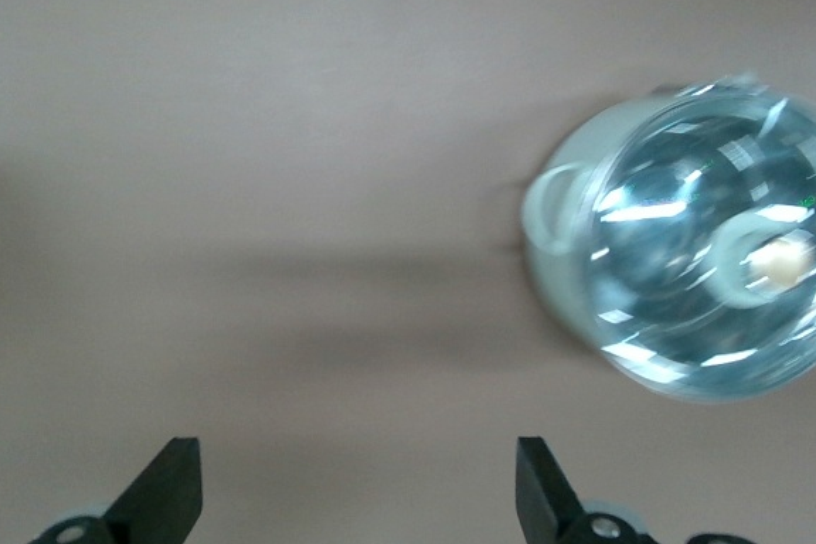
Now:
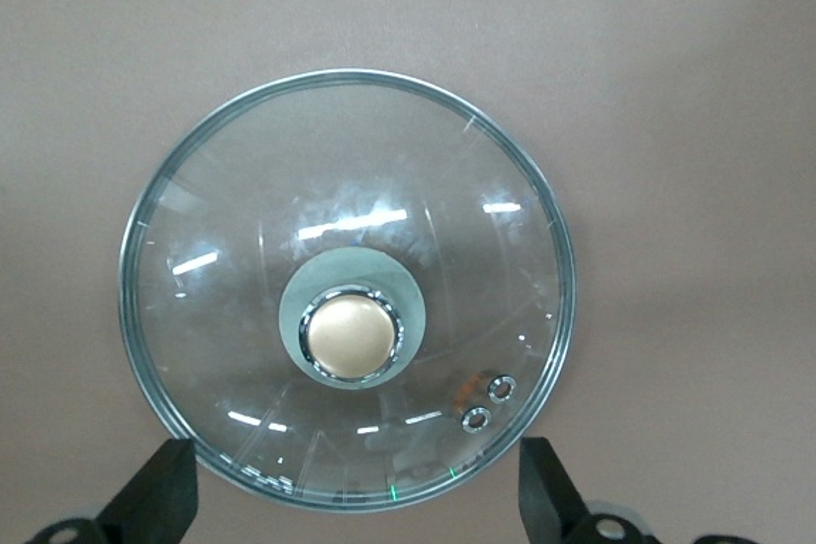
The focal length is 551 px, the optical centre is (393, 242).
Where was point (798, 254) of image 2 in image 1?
[446, 296]
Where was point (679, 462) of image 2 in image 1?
[362, 396]
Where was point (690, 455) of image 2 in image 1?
[369, 394]
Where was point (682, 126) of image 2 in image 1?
[392, 214]
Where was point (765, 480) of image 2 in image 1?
[409, 417]
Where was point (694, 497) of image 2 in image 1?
[368, 418]
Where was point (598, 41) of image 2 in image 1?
[353, 160]
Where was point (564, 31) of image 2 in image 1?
[336, 151]
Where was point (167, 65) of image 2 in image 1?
[121, 123]
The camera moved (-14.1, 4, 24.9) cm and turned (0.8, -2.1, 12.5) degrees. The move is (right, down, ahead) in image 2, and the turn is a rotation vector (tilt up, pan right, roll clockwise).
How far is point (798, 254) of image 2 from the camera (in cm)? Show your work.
Match in image 1: (446, 296)
Lens distortion: small
With the camera's turn undone = (446, 296) rotated by (-0.8, 2.1, -12.5) degrees = (478, 289)
Parallax in x = 478 - 798 = -320 px
Pixels from centre = 478 - 393 = 85 px
Depth = (focal length * move right - pixels from centre * move ahead) / parallax = (551 * (-14.1) - 85 * 24.9) / (-320) = (-7769.1 - 2116.5) / (-320) = -9885.6 / (-320) = 30.9 cm
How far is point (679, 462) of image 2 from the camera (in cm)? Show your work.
Match in image 1: (362, 396)
Lens distortion: small
With the camera's turn undone = (362, 396) rotated by (-0.8, 2.1, -12.5) degrees = (417, 405)
Parallax in x = 417 - 679 = -262 px
Pixels from centre = 417 - 393 = 24 px
Depth = (focal length * move right - pixels from centre * move ahead) / parallax = (551 * (-14.1) - 24 * 24.9) / (-262) = (-7769.1 - 597.6) / (-262) = -8366.7 / (-262) = 31.9 cm
